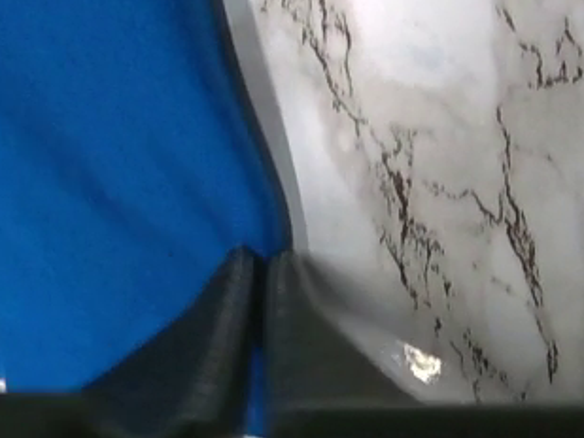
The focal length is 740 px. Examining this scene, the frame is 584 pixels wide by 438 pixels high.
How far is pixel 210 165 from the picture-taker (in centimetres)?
14.8

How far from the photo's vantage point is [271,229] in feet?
0.488

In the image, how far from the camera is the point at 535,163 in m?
0.119

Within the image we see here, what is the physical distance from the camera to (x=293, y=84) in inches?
5.56

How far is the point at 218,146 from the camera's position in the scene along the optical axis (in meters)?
0.146

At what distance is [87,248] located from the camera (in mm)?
167

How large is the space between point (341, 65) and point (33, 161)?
74 millimetres

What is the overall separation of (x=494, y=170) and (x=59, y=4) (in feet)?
0.301

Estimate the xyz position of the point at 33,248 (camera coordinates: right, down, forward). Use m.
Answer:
(-0.060, 0.007, 0.172)

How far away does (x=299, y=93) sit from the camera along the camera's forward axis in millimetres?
141

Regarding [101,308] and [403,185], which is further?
[101,308]

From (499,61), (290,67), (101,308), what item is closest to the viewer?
(499,61)

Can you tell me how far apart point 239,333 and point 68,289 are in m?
0.067

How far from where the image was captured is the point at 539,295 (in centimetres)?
12.6

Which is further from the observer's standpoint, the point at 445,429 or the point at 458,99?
the point at 458,99

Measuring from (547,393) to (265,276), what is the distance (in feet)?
0.180

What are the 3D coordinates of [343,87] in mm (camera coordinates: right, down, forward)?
(9, -24, 135)

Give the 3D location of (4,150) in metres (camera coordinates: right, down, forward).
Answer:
(-0.064, -0.015, 0.164)

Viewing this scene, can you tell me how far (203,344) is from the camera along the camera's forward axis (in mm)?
97

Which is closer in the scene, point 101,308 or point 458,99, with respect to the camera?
point 458,99

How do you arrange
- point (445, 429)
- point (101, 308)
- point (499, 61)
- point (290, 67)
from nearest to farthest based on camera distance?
point (445, 429), point (499, 61), point (290, 67), point (101, 308)

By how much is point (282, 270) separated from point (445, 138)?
0.038m

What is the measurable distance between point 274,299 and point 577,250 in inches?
1.97
